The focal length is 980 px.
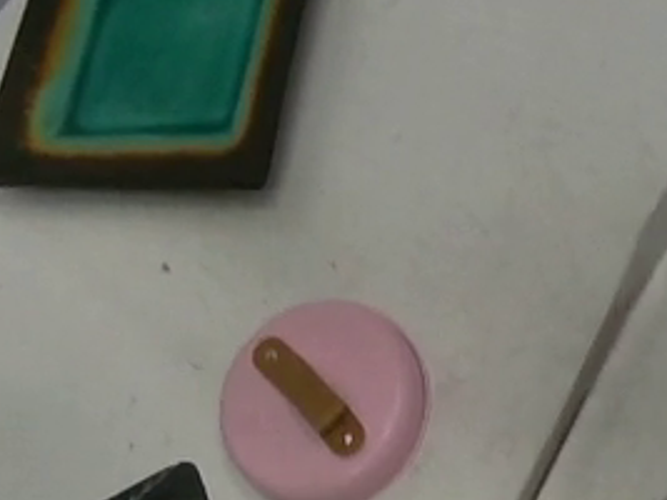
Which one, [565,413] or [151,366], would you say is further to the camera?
[151,366]

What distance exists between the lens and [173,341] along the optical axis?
1.863 ft

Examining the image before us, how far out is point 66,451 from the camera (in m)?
0.565

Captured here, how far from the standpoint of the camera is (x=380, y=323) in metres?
0.498

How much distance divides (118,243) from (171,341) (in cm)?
7.9

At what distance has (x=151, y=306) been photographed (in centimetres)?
58.5

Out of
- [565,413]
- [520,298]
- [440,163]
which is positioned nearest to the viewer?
[565,413]

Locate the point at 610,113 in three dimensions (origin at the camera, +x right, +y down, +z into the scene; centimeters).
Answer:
(14.8, -7.2, 51.9)

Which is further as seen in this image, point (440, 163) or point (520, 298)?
point (440, 163)

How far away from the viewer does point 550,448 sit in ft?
1.490

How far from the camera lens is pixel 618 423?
0.448 m

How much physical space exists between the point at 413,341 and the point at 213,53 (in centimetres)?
23.3

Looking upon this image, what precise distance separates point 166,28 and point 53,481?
287mm

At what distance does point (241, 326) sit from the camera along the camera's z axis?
21.84 inches

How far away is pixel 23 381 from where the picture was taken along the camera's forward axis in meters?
0.598

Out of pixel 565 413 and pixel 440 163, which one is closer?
pixel 565 413

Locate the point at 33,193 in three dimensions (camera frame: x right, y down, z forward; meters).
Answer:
(-0.185, -0.032, 0.657)

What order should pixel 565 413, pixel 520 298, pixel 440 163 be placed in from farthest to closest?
pixel 440 163
pixel 520 298
pixel 565 413

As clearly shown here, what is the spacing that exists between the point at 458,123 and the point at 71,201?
9.81 inches

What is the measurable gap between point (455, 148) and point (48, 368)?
0.268 metres

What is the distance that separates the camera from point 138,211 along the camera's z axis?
61.8cm

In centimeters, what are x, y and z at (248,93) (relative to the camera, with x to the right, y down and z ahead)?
(-4.7, -8.9, 60.1)

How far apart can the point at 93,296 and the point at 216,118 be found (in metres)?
0.127
